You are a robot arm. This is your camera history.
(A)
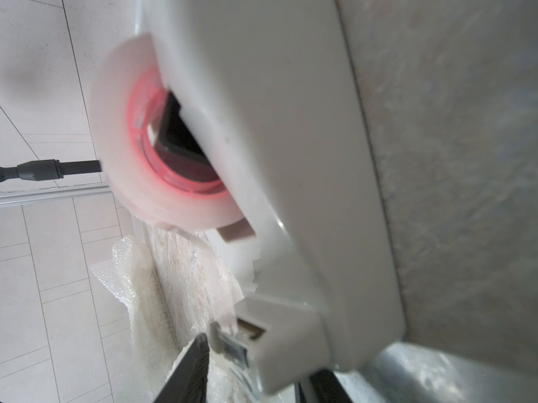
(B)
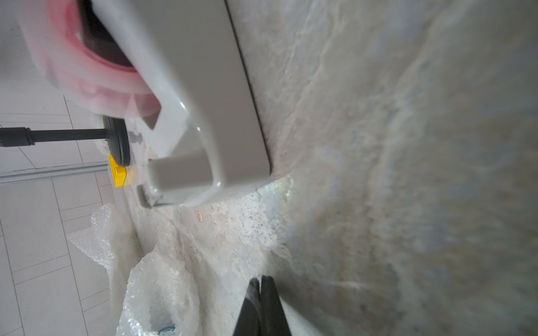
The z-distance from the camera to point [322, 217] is 2.8 in.
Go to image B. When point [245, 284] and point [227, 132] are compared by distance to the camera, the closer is point [227, 132].
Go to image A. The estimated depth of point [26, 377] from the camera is 23.8 in.
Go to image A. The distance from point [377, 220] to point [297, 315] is 1.3 in.
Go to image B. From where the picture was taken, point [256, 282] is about 3.5 in away.
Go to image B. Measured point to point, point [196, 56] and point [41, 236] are 38.7 in apart.
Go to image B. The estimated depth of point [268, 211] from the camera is 3.6 in.
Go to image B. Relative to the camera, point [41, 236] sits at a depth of 26.0 in.
